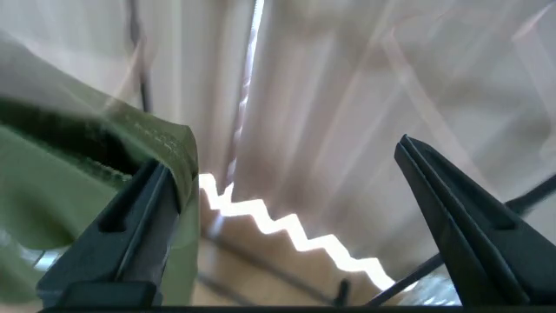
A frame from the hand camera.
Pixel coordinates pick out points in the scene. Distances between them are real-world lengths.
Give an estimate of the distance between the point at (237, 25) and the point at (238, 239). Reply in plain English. roughly 76 cm
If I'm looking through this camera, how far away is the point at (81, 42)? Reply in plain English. Around 76 cm.
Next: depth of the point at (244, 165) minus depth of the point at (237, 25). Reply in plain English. Around 34 cm deeper.
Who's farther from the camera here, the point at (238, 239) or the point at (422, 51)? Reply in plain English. The point at (238, 239) is further.
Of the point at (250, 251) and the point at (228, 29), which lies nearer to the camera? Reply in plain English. Looks like the point at (228, 29).
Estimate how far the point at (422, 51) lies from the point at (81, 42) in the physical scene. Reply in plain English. ~86 cm
